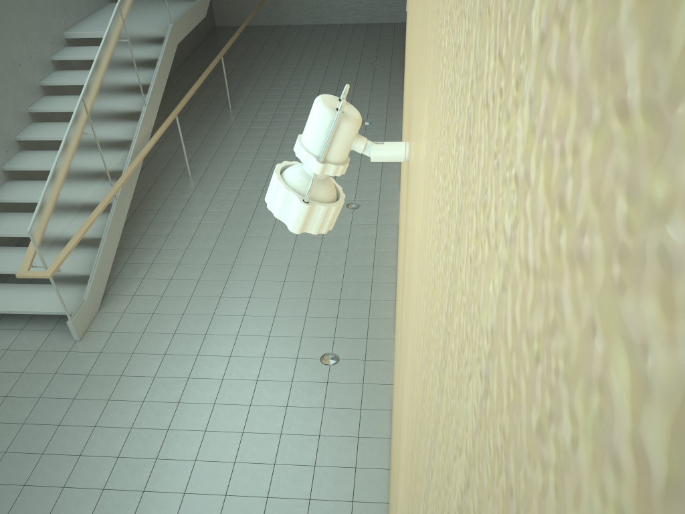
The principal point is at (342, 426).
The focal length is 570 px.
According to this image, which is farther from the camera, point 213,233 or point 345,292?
point 213,233

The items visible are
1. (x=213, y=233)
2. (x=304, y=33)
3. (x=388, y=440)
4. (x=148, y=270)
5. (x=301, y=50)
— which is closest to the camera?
(x=388, y=440)

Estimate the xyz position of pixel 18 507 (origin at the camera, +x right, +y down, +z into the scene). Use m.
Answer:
(-2.46, 0.61, 4.31)

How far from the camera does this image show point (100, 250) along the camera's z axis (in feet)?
19.8

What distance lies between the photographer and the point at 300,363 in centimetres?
534

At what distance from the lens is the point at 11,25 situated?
22.2 ft

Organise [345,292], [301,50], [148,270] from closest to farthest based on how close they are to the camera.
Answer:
1. [345,292]
2. [148,270]
3. [301,50]

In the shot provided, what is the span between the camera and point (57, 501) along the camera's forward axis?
4342 mm

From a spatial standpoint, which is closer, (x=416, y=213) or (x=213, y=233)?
(x=416, y=213)

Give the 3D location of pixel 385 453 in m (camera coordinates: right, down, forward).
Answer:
(0.35, 0.21, 4.55)

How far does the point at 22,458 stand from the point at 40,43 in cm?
601

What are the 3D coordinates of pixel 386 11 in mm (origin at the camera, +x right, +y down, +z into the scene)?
(1047, -9928, 13586)

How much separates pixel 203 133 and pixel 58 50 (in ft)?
7.45

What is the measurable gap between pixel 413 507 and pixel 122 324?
20.1ft

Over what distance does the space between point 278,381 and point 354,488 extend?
4.55 ft

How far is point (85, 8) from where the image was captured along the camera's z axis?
328 inches

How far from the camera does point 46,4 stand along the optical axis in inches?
293

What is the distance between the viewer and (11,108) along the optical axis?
6.83 m

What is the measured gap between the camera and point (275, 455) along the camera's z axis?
4.58 metres

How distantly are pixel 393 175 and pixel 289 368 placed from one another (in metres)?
4.23

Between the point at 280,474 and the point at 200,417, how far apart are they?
3.22ft

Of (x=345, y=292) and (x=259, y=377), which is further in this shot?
(x=345, y=292)

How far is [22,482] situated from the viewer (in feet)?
14.7
